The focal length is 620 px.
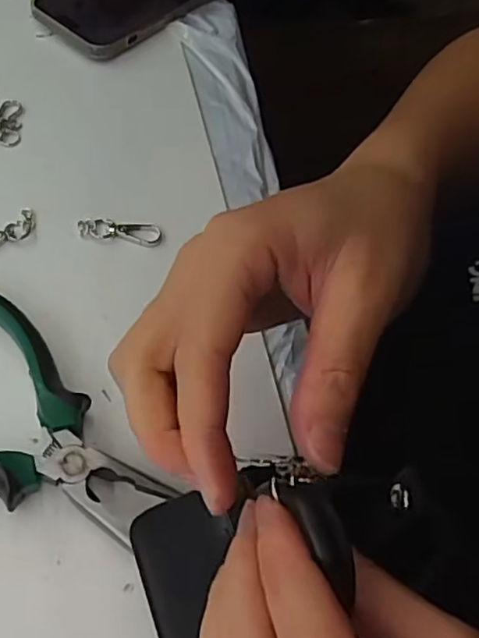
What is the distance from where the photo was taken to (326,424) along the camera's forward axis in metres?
0.18

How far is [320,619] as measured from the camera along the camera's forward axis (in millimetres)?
154

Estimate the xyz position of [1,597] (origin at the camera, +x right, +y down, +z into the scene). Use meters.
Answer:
(-0.096, 0.111, 0.236)

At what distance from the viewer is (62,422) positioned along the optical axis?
0.847 feet

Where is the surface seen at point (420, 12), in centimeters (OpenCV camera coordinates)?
(25.3, -45.2, 95.4)

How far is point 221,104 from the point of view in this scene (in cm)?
40.7

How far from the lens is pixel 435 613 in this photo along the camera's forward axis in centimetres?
17.7

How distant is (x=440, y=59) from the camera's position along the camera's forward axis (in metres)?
0.36

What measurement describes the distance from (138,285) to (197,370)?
15.2 centimetres

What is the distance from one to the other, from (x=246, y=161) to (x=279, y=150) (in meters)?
0.83

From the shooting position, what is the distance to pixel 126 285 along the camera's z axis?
32.1 cm

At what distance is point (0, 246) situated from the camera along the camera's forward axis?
1.038ft

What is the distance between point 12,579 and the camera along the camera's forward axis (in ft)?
0.79

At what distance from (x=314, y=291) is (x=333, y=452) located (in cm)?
5.1

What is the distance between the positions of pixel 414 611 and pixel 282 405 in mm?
135

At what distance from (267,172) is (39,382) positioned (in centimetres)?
19.7

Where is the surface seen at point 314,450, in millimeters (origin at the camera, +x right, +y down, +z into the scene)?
(18, 35, 180)
